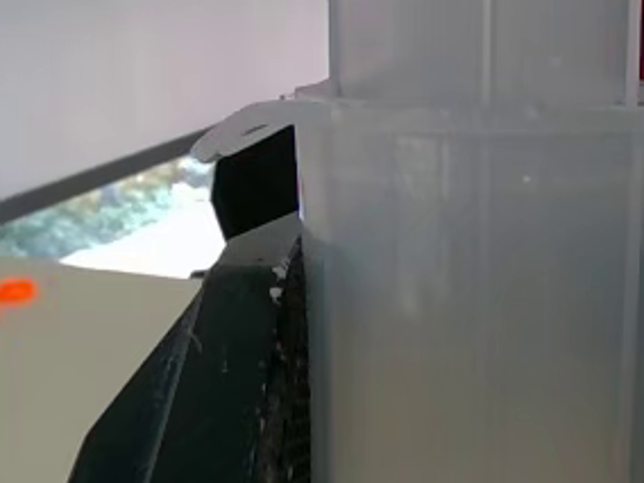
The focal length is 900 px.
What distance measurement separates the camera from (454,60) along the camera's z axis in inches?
2.93

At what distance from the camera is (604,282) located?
76 millimetres

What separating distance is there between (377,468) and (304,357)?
1.2 centimetres

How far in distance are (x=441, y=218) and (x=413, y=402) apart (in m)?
0.017

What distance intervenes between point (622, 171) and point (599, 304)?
0.012 m

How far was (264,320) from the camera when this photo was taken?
76mm

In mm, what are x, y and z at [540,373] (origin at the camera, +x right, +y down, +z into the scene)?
(19, 12, 78)

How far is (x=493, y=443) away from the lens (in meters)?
0.080

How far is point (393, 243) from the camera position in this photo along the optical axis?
79mm

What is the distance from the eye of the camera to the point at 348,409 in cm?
8.6

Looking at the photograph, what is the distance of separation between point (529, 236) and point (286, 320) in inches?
0.88

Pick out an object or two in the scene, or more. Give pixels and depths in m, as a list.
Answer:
- barrel (488, 370): 0.079 m

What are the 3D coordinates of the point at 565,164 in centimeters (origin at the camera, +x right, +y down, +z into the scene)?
(2.0, -0.6, 7.3)

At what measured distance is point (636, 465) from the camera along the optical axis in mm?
82

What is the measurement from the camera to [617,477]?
3.23 inches
